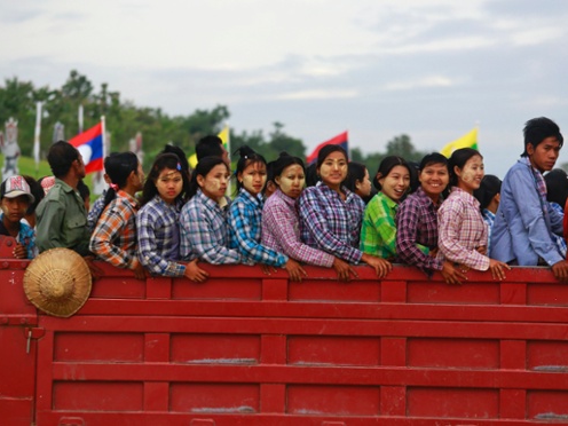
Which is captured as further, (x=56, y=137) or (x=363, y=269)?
(x=56, y=137)

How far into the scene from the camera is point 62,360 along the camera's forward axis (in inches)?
190

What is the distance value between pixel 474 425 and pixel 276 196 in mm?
1644

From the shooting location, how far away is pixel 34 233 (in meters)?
5.70

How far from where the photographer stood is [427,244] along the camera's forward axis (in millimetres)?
5160

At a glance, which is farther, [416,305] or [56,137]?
[56,137]

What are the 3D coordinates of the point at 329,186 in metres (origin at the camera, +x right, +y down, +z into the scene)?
(0.26, -0.15, 5.37)

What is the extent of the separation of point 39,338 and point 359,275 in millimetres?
1678

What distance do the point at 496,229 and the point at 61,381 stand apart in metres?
2.48

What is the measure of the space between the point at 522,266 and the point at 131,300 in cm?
201

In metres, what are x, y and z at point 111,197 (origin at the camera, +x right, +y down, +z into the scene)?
(-1.03, -0.09, 5.59)

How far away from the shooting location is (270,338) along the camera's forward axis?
15.5ft

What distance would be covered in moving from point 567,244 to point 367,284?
117 cm

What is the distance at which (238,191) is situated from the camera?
18.0 ft

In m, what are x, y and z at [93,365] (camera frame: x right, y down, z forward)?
(-0.98, 0.78, 4.78)

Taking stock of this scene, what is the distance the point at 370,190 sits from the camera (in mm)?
6803

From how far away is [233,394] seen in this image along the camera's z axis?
4.76 meters

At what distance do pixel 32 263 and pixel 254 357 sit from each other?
125 cm

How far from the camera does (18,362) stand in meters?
4.84

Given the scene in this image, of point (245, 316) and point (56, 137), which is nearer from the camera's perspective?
point (245, 316)

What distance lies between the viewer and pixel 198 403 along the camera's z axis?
4.77 metres
